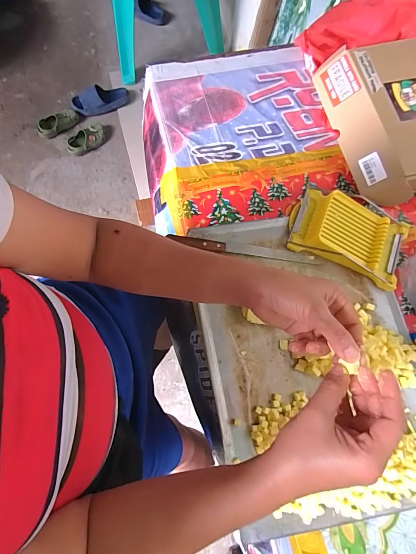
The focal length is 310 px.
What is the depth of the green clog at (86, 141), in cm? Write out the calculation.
Opposite edges: (67, 149), (106, 131)
Real span ≈ 19.4 cm
Span in the image = √((106 - 67)² + (149 - 131)²) = 43 px
Distance = focal length × real span / span in the image = 310 × 19.4 / 43 = 139.9 cm
